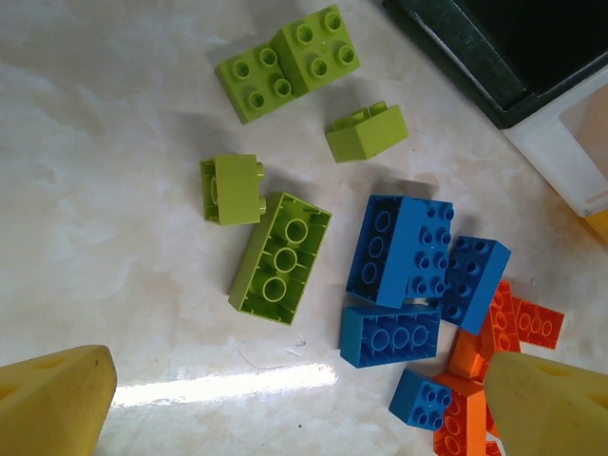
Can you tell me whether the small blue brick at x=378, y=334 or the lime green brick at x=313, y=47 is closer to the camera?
The lime green brick.

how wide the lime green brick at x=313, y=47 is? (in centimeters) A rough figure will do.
4 cm.

